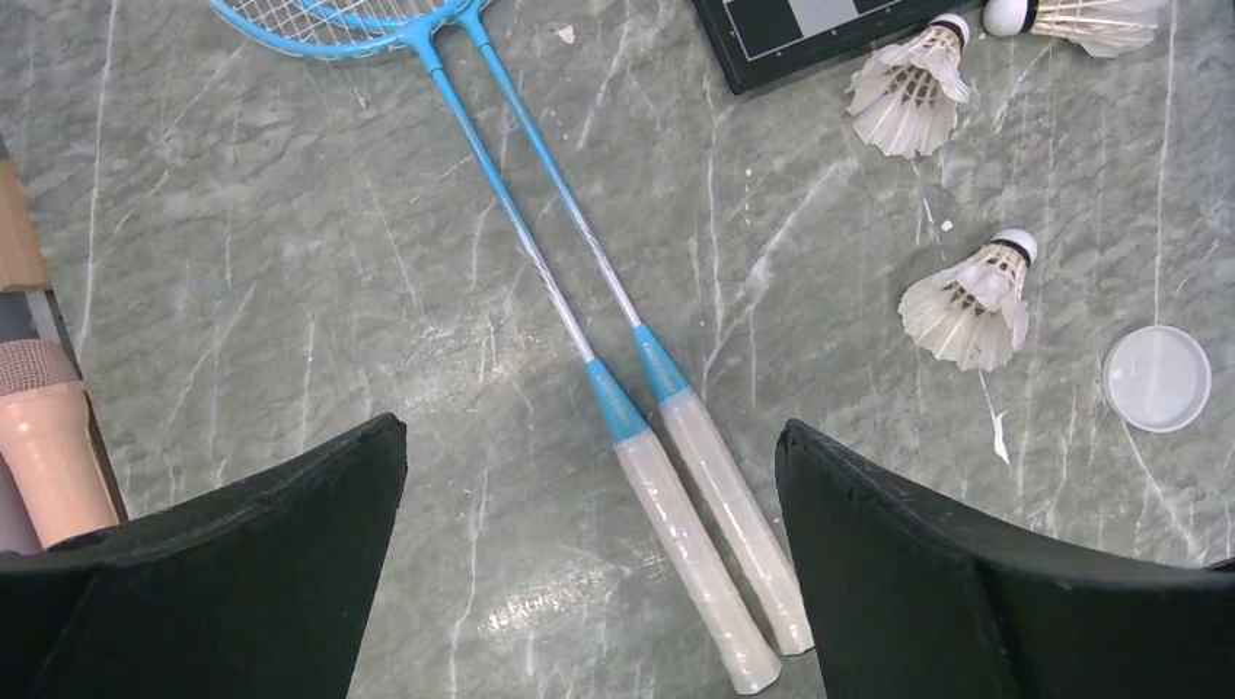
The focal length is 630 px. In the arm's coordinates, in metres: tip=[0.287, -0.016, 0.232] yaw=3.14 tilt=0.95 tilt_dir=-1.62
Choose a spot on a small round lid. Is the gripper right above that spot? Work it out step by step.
Small round lid: pixel (1158, 376)
Spot straight below the gripper: (582, 405)
Offset right in the picture ≈ 0.362 m
Offset up in the picture ≈ 0.021 m
Picture right, in the arm's axes = (cos(yaw), sin(yaw)) = (cos(3.14), sin(3.14)) = (-1.000, 0.002)
Picture up, in the arm's axes = (-sin(yaw), cos(yaw)) = (-0.002, -1.000)
Move = offset right × picture right + offset up × picture up = 0.362 × (-1.000, 0.002) + 0.021 × (-0.002, -1.000) = (-0.362, -0.020) m
Goal = tip + move = (0.287, -0.016) + (-0.362, -0.020) = (-0.075, -0.036) m
Length of the move = √((-0.362)² + (-0.020)²) = 0.363 m
Lined up (within 0.02 m)? 0.363 ≥ 0.02, so no
